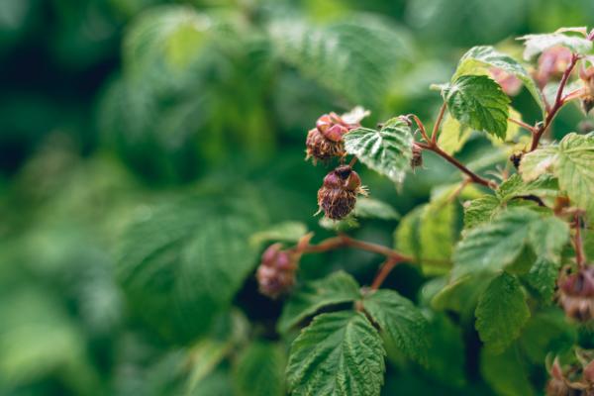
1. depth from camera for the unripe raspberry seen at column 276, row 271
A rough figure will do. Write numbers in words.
thirty-two centimetres
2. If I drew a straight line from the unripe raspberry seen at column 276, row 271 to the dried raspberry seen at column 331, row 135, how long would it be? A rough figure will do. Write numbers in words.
seven centimetres
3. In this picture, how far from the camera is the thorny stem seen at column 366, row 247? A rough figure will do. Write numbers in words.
thirty-two centimetres
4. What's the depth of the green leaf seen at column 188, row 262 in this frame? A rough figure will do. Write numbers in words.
thirty-seven centimetres
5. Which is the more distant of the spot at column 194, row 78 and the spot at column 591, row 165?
the spot at column 194, row 78
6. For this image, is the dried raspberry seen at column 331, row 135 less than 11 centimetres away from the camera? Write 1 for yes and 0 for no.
0
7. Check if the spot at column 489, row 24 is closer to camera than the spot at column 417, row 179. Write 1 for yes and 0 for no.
0
